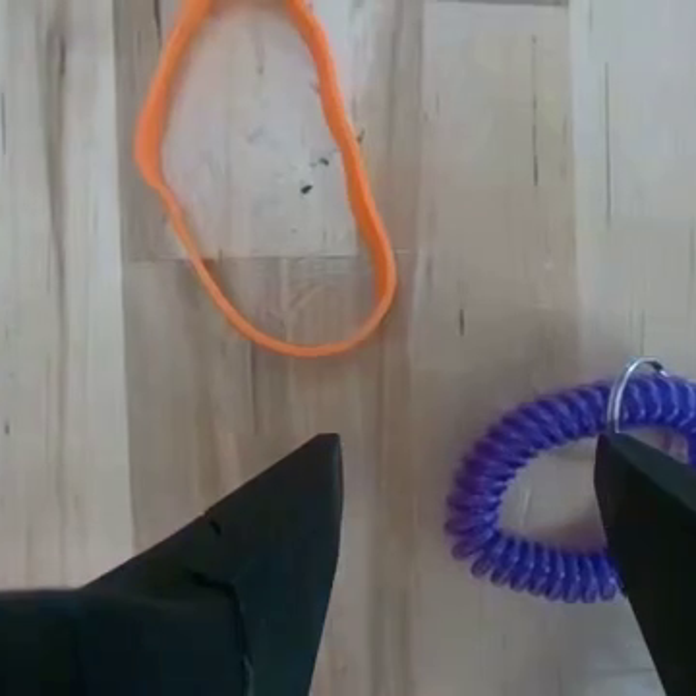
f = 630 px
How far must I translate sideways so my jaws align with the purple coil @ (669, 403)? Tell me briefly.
Best guess: 3.7 cm right.
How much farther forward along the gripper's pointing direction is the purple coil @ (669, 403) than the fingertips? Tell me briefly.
1.3 cm more.
